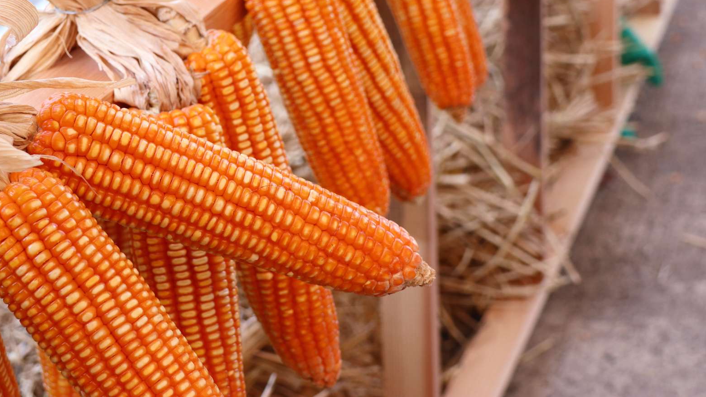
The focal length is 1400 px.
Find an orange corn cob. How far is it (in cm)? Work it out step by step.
Pixel: (221, 199)
Endpoints: (39, 128), (431, 278)
Size in pixels = sqrt((431 - 39)^2 + (278 - 128)^2) = 420 px
Physical size ≈ 17.2 cm
Depth = focal length * physical size / size in pixels = 1400 * 17.2 / 420 = 57.3 cm
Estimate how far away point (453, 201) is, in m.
1.427
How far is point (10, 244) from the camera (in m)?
0.534
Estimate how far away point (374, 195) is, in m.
0.778
